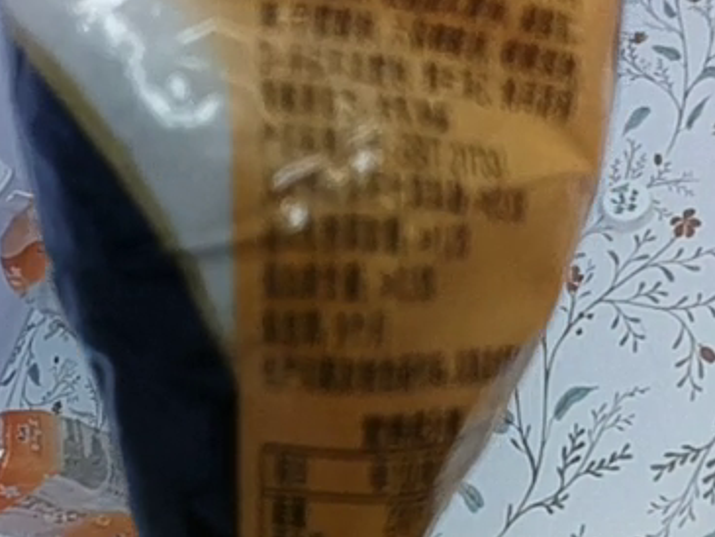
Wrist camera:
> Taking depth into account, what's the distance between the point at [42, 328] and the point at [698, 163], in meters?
Somewhere around 0.579 m.
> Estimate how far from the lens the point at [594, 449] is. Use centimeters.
The point at [594, 449] sits about 31.5 cm away.
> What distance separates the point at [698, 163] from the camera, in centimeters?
Roughly 35.8 cm.
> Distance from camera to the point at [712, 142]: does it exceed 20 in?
nope
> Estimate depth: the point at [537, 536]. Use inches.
12.1 in.
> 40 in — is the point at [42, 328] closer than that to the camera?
yep
